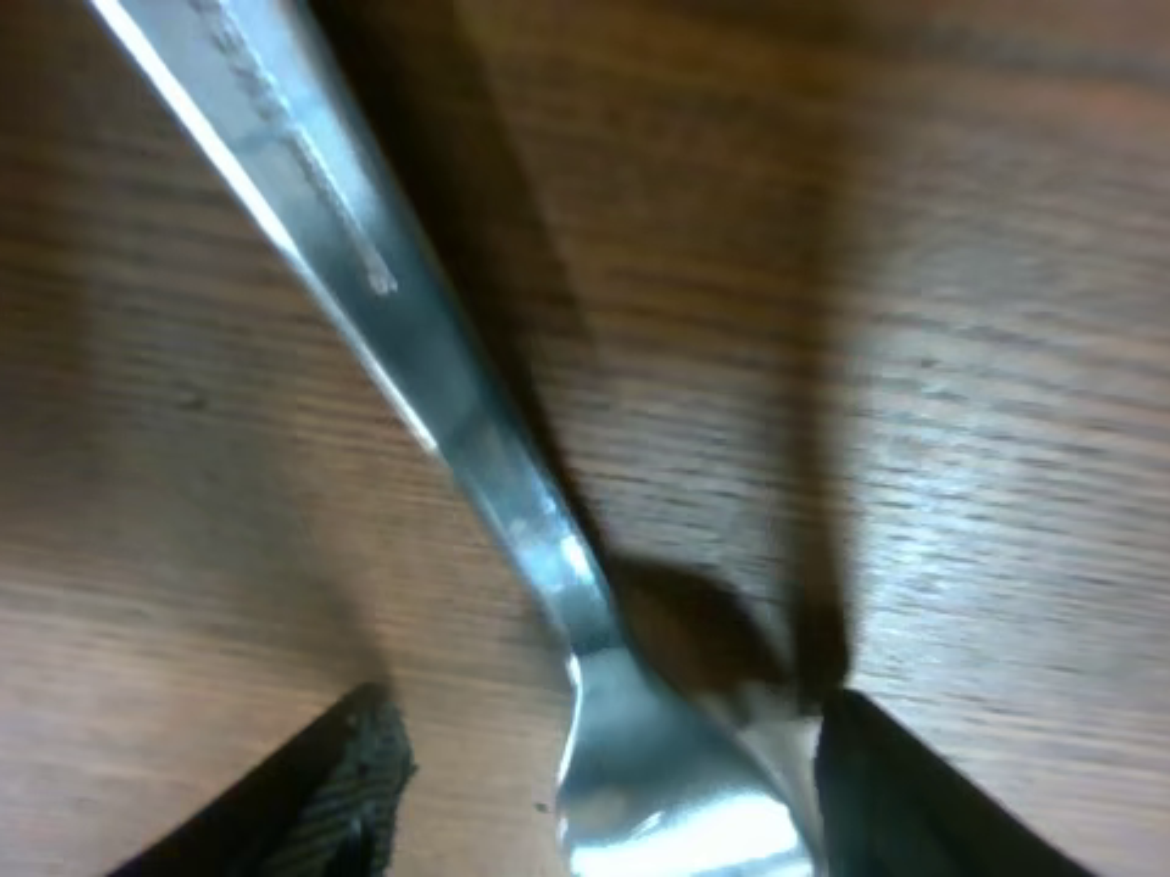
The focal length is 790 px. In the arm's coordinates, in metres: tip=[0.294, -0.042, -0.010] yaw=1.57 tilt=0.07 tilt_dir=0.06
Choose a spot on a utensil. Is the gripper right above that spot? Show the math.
Utensil: at (671, 807)
Spot straight below the gripper: (600, 725)
Error right in the image ~ 0.008 m
Error up in the image ~ -0.007 m
Image right, in the arm's axes = (cos(yaw), sin(yaw)) = (cos(1.57), sin(1.57)) = (0.001, 1.000)
Image up, in the arm's axes = (-sin(yaw), cos(yaw)) = (-1.000, 0.001)
Move = error right * image right + error up * image up = 0.008 * (0.001, 1.000) + (-0.007) * (-1.000, 0.001) = (0.007, 0.008) m
New position = tip + move = (0.294, -0.042) + (0.007, 0.008) = (0.301, -0.034) m
Distance to move = sqrt(0.007**2 + 0.008**2) = 0.011 m
Lined up (within 0.02 m)? 0.011 < 0.02, so yes
